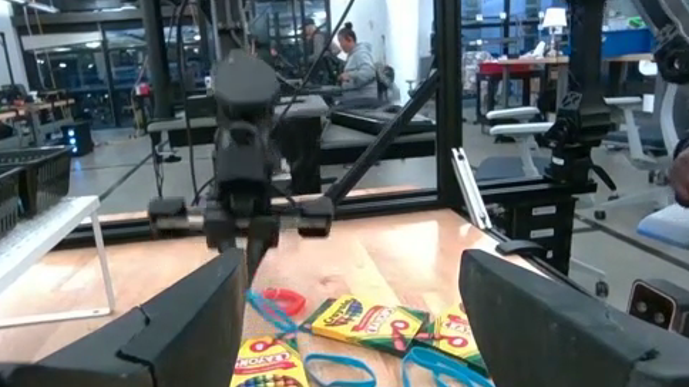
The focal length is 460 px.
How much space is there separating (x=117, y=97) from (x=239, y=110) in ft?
16.519

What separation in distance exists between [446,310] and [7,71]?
5368 mm

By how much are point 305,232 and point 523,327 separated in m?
0.426

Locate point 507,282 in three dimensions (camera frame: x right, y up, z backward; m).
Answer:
(0.030, -0.017, -0.089)

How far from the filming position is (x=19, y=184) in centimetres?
38.7

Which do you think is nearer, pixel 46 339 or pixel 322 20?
pixel 46 339

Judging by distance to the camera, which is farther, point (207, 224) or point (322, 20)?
point (322, 20)

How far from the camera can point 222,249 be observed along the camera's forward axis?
1.477ft

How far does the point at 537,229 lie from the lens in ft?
2.800

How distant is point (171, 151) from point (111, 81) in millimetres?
4194

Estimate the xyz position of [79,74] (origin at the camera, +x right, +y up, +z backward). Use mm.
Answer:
(-2810, 1257, -4640)

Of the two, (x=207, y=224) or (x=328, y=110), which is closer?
(x=207, y=224)

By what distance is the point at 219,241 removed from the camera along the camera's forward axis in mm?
442

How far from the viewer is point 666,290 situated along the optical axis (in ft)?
1.348

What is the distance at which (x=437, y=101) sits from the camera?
78.1 cm

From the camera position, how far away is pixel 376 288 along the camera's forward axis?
550mm

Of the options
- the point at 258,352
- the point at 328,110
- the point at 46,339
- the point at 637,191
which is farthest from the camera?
the point at 637,191

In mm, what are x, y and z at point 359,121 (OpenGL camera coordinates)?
(38, 198, -1274)

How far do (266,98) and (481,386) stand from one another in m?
0.310

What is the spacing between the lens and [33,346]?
1.484ft

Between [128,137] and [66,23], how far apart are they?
1318mm

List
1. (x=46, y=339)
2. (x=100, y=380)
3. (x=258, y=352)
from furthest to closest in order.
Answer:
(x=46, y=339)
(x=258, y=352)
(x=100, y=380)

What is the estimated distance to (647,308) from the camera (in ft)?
1.386
